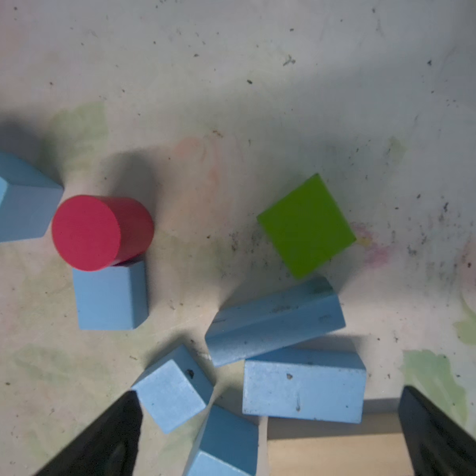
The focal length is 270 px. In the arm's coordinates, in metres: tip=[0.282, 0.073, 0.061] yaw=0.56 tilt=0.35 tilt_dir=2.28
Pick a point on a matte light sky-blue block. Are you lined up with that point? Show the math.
Matte light sky-blue block: pixel (298, 384)
Spot straight below the gripper: (268, 361)
Error right in the image ≈ 0.014 m
Error up in the image ≈ -0.017 m
Image right, in the arm's axes = (cos(yaw), sin(yaw)) = (cos(0.56), sin(0.56)) = (0.847, 0.531)
Image up, in the arm's axes = (-sin(yaw), cos(yaw)) = (-0.531, 0.847)
Move = error right · image right + error up · image up = 0.014 · (0.847, 0.531) + (-0.017) · (-0.531, 0.847) = (0.021, -0.007) m
Goal = tip + move = (0.282, 0.073) + (0.021, -0.007) = (0.303, 0.066) m
Distance to move = √(0.021² + (-0.007)²) = 0.022 m
Lined up (within 0.02 m)? 0.022 ≥ 0.02, so no
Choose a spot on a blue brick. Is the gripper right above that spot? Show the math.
Blue brick: pixel (173, 387)
Spot straight below the gripper: (268, 361)
Error right in the image ≈ -0.048 m
Error up in the image ≈ -0.020 m
Image right, in the arm's axes = (cos(yaw), sin(yaw)) = (cos(0.56), sin(0.56)) = (0.847, 0.531)
Image up, in the arm's axes = (-sin(yaw), cos(yaw)) = (-0.531, 0.847)
Move = error right · image right + error up · image up = -0.048 · (0.847, 0.531) + (-0.020) · (-0.531, 0.847) = (-0.030, -0.042) m
Goal = tip + move = (0.282, 0.073) + (-0.030, -0.042) = (0.252, 0.031) m
Distance to move = √((-0.030)² + (-0.042)²) = 0.052 m
Lined up (within 0.02 m)? 0.052 ≥ 0.02, so no
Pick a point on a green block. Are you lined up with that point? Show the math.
Green block: pixel (306, 225)
Spot straight below the gripper: (268, 361)
Error right in the image ≈ 0.015 m
Error up in the image ≈ 0.056 m
Image right, in the arm's axes = (cos(yaw), sin(yaw)) = (cos(0.56), sin(0.56)) = (0.847, 0.531)
Image up, in the arm's axes = (-sin(yaw), cos(yaw)) = (-0.531, 0.847)
Move = error right · image right + error up · image up = 0.015 · (0.847, 0.531) + 0.056 · (-0.531, 0.847) = (-0.017, 0.055) m
Goal = tip + move = (0.282, 0.073) + (-0.017, 0.055) = (0.265, 0.128) m
Distance to move = √((-0.017)² + 0.055²) = 0.058 m
Lined up (within 0.02 m)? 0.058 ≥ 0.02, so no
